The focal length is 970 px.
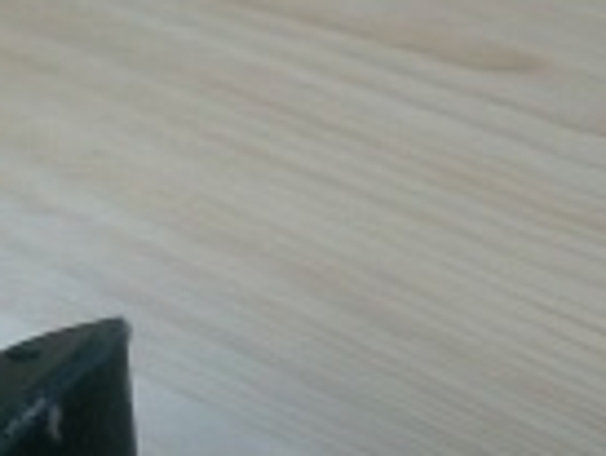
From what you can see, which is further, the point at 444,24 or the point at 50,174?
the point at 444,24

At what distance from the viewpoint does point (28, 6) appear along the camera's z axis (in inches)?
7.55

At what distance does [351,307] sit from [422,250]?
0.017 meters

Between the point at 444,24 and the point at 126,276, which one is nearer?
the point at 126,276

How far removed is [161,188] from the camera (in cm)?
16.3

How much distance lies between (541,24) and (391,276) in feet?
0.243

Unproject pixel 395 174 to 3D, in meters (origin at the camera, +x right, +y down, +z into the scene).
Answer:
(0.017, -0.009, 0.167)

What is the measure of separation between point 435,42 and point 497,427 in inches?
3.35

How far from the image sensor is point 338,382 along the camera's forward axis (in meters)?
0.140

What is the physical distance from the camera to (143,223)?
0.158 m

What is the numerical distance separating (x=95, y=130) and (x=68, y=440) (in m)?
0.097

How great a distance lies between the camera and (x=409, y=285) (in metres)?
0.152

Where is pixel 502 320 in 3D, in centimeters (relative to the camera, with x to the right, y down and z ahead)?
(3.1, 1.5, 14.8)

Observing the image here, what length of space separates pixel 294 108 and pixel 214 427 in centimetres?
6.6

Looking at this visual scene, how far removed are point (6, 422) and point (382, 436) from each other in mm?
70

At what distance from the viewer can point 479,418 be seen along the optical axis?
13.6 centimetres

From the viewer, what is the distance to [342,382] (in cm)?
14.0

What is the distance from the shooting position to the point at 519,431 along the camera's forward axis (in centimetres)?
13.5

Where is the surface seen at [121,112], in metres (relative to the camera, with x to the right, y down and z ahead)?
(-0.030, -0.019, 0.174)

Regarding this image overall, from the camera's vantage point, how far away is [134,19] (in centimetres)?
19.1
